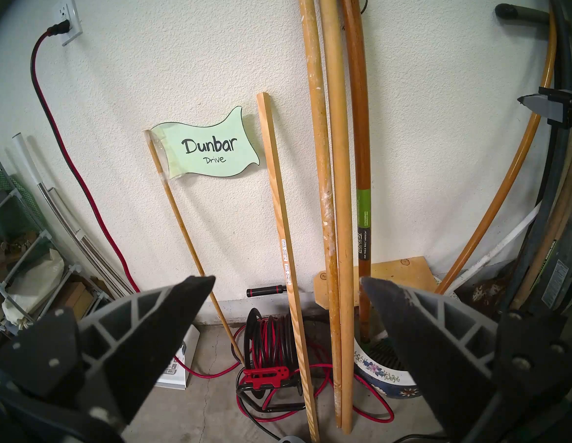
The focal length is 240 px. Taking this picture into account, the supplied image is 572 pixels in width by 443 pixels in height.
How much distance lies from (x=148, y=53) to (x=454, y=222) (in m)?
0.913

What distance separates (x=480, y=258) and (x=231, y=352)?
1064mm

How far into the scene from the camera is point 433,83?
1.469 ft

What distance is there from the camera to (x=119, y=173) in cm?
60.2

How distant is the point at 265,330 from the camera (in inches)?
29.99

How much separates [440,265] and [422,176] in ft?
1.330

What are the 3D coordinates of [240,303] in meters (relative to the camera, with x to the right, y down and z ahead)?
(-0.187, 0.338, 0.959)

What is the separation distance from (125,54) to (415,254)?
0.970 metres

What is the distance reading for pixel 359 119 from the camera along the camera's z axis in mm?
423

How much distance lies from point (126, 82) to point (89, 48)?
0.125m

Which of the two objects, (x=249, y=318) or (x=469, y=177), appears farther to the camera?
(x=249, y=318)

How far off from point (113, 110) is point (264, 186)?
0.411m

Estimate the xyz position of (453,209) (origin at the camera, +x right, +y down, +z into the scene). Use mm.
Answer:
(490, -35, 647)

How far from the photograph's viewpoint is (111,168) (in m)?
0.592

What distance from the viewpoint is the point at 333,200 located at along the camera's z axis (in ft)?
1.452

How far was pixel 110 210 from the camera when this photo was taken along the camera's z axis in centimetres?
67.9

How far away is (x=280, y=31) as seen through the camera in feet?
1.341

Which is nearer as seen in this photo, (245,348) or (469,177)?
(469,177)

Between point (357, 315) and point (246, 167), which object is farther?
point (357, 315)

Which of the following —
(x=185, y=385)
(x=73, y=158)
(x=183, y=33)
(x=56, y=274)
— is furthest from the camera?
(x=185, y=385)

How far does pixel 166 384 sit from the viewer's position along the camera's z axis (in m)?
0.931

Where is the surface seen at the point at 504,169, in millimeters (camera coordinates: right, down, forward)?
(602, -144, 556)

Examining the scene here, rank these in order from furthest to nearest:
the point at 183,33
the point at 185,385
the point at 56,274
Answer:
the point at 185,385 > the point at 56,274 > the point at 183,33
